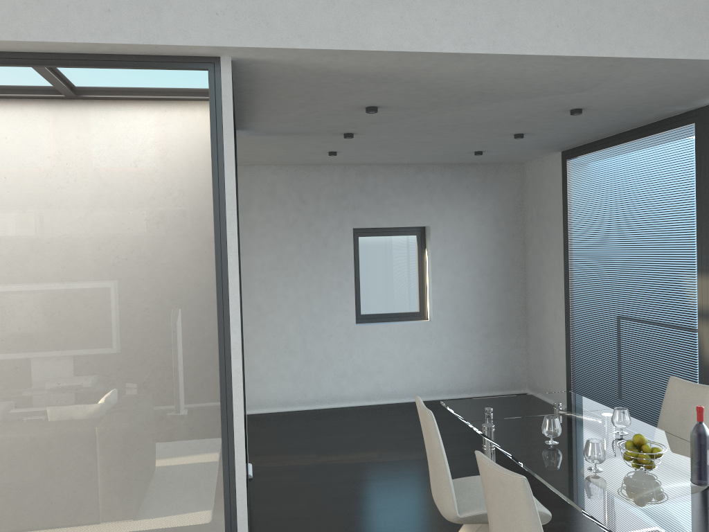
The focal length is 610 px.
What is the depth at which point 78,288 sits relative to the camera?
2.85 meters

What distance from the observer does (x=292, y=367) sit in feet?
22.3

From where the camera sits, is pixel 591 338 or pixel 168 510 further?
pixel 591 338

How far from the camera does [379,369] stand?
6.96 metres

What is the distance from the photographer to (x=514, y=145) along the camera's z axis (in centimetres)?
582

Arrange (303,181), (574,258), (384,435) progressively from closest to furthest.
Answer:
(384,435) → (574,258) → (303,181)

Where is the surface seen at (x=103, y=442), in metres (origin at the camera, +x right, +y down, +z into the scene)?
(-1.18, 0.83, 2.89)

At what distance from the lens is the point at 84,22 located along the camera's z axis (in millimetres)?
2685

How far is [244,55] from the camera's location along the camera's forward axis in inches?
115

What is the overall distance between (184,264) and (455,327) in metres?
4.68

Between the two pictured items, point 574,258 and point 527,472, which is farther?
point 574,258

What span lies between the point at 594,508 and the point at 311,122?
3169mm

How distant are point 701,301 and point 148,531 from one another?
3942 millimetres

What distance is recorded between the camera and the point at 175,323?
9.61ft

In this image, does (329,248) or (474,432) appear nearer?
(474,432)

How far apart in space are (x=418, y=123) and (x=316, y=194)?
2325 millimetres

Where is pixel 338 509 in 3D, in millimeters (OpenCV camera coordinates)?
(-106, 1652, 4167)

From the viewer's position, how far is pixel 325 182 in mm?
6805

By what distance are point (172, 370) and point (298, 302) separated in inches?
152

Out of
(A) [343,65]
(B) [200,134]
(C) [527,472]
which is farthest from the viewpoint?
(C) [527,472]

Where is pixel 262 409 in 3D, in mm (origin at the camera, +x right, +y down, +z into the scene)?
(-1014, 1568, 6734)

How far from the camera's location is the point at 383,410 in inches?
263

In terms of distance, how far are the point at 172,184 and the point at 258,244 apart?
3.78 m
